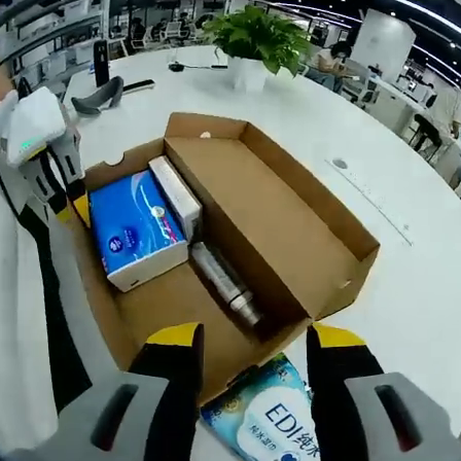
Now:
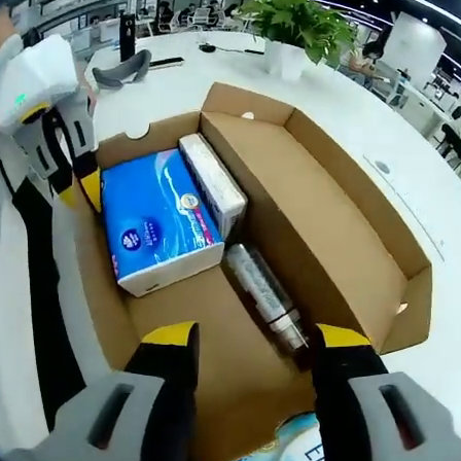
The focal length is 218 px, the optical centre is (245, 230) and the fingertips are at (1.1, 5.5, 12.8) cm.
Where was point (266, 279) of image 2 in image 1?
[222, 267]
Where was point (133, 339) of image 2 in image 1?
[122, 324]
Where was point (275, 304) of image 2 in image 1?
[231, 287]
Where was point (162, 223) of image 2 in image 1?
[138, 230]
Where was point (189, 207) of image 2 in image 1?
[158, 216]
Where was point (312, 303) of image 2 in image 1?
[260, 285]
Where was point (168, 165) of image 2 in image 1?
[141, 184]
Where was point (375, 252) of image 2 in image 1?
[322, 239]
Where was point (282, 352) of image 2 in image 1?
[243, 327]
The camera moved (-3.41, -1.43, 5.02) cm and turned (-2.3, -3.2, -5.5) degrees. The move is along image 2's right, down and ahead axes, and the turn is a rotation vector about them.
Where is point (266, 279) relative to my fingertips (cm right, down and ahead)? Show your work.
In image 1: (222, 267)
Lens distortion: small
With the camera's turn undone = (222, 267) rotated by (2.3, 3.2, 5.5) degrees = (231, 256)
Disparity in x = 231 − 266 = -35 px
Pixels from centre = 231 − 245 = -14 px
Depth = (focal length × move right − pixels from centre × move ahead) ÷ disparity = (218 × (-3.41) − (-14) × 5.02) ÷ (-35) = (-743.38 − (-70.28)) ÷ (-35) = -673.1 ÷ (-35) = 19.2 cm
Right of the camera = (x − centre x) × depth ÷ focal length = (266 − 245) × 19.2 ÷ 218 = 1.8 cm
Down from the camera = (y − centre y) × depth ÷ focal length = (279 − 230) × 19.2 ÷ 218 = 4.3 cm
From the fingertips = (right, down, depth) − fingertips = (1.8, 4.3, 19.2) − (1.1, 5.5, 12.8) = (0.7, -1.2, 6.4) cm
Would closing now pinch that exact spot? no
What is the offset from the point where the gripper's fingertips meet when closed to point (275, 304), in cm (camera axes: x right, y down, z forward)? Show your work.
In image 1: (231, 287)
Lens distortion: small
With the camera's turn undone = (231, 287) rotated by (2.3, 3.2, 5.5) degrees = (238, 277)
Disparity in x = 238 − 275 = -37 px
Pixels from centre = 238 − 245 = -7 px
Depth = (focal length × move right − pixels from centre × move ahead) ÷ disparity = (218 × (-3.41) − (-7) × 5.02) ÷ (-37) = (-743.38 − (-35.14)) ÷ (-37) = -708.24 ÷ (-37) = 19.1 cm
Right of the camera ≈ 2.7 cm
Down from the camera ≈ 6.8 cm
From the fingertips = (right, down, depth) − fingertips = (2.7, 6.8, 19.1) − (1.1, 5.5, 12.8) = (1.6, 1.3, 6.3) cm
Would closing now pinch that exact spot? no
